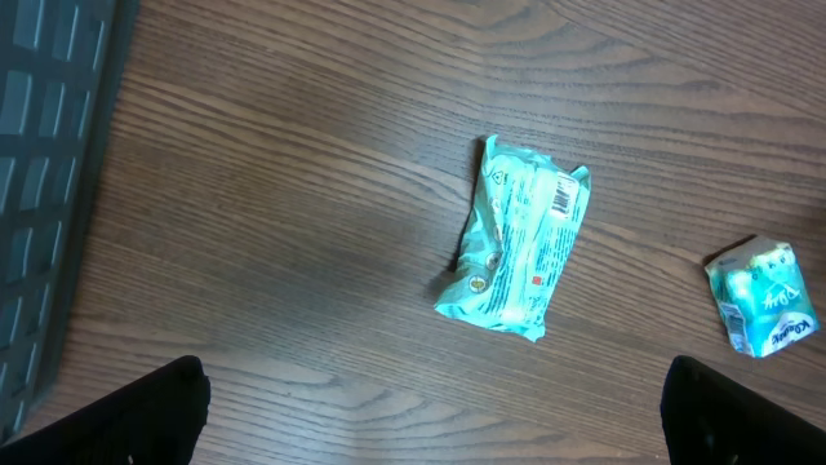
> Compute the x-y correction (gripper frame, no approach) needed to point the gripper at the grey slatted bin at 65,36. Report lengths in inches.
You'd go 6.3 inches left and 2.7 inches up.
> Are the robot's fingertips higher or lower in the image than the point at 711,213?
The robot's fingertips are lower in the image.
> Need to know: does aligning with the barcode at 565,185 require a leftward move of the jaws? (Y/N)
N.
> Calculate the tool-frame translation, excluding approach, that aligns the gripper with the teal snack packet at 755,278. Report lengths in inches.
Shift 9.3 inches right and 3.2 inches down.
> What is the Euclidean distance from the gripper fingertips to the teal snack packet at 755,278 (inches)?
Around 12.0 inches, I'd say.
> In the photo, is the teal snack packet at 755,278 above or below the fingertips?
In the photo, the teal snack packet at 755,278 is above the fingertips.
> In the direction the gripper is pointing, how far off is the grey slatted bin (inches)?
Still 5.4 inches.
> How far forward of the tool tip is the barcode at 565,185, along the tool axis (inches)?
Estimated 7.5 inches.
